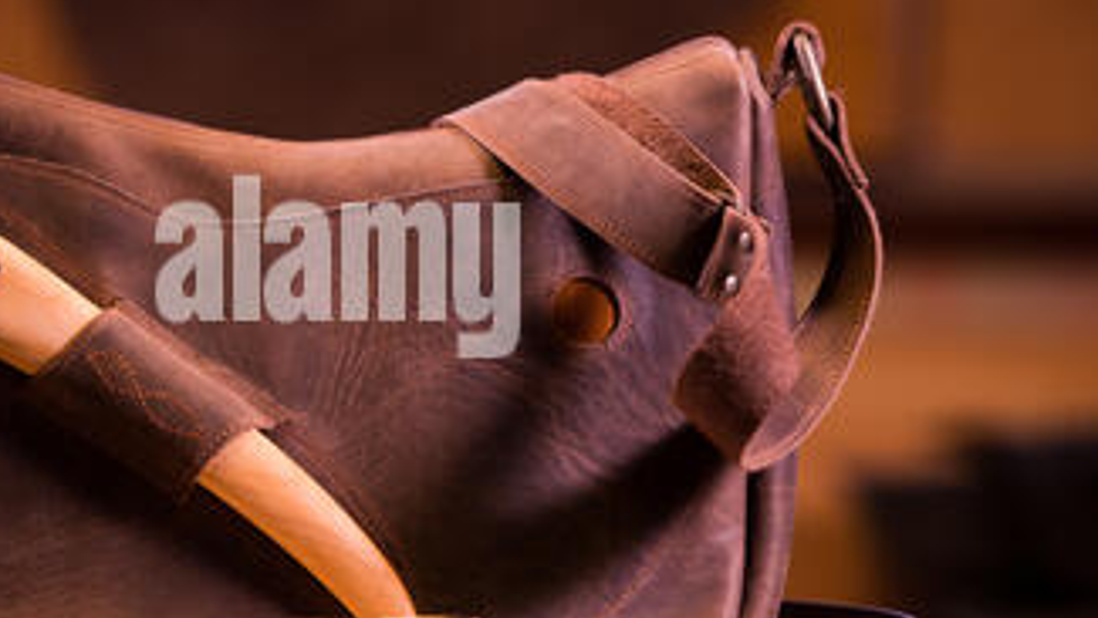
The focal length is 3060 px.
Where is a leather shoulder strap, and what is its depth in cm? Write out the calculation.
Position in the image: (701, 248)
Opposite edges: (525, 82), (842, 383)
Apparent size = √((842 - 525)² + (383 - 82)²) = 437 px
True size ≈ 13.2 cm
Distance = focal length · true size / apparent size = 3060 · 13.2 / 437 = 92.4 cm
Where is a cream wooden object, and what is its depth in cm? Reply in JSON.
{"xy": [228, 474], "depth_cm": 90.1}
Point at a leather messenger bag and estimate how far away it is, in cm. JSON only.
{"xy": [258, 406], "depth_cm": 92.2}
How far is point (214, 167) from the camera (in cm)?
94.1
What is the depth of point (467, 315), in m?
0.937
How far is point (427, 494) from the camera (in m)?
0.930
